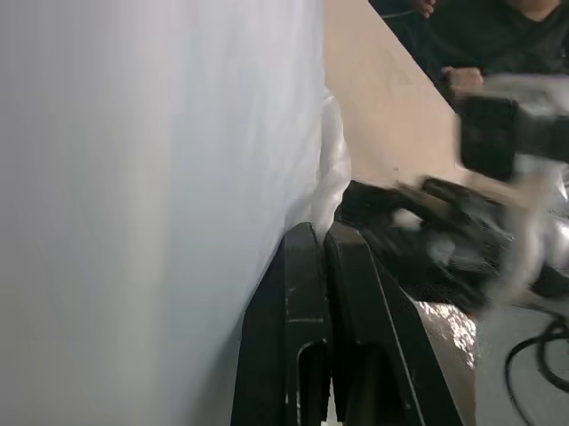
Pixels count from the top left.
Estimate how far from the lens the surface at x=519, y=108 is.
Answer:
Looks like 0.138 m.
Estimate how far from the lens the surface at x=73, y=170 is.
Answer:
Looks like 0.090 m.
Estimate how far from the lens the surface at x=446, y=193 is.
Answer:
Looks like 0.165 m.
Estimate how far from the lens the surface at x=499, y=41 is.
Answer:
Looks like 0.859 m.
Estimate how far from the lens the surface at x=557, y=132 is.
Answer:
Looks like 0.132 m.
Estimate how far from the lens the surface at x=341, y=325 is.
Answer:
Looks like 0.060 m.
